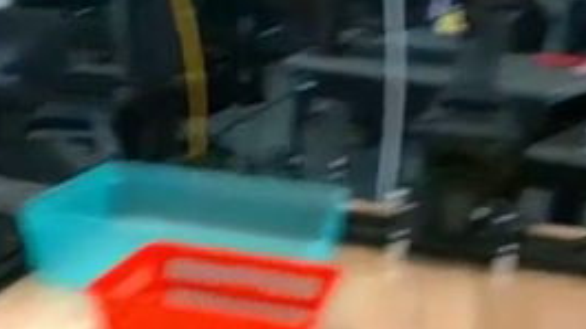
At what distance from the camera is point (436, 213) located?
738 mm

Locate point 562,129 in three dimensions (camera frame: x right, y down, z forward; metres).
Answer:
(0.404, -0.050, 1.096)

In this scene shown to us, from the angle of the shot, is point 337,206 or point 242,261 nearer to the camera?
point 242,261

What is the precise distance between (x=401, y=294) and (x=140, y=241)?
237mm

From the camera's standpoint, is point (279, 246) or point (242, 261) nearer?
point (242, 261)

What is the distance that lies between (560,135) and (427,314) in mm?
575

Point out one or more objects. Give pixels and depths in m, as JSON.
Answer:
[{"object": "basket", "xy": [217, 316], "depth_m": 0.448}]

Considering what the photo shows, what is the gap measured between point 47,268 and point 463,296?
1.217ft

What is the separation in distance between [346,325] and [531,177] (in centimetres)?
55.1

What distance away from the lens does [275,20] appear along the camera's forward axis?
3.518m

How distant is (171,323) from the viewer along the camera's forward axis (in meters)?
0.458

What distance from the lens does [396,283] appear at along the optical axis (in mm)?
670

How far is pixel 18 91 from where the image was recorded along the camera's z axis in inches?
85.66

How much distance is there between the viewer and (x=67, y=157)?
3142 millimetres

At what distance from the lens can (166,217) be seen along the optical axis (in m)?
0.769

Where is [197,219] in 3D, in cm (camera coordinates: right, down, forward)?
(-10.2, 6.0, 76.2)

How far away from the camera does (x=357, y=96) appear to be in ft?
3.847
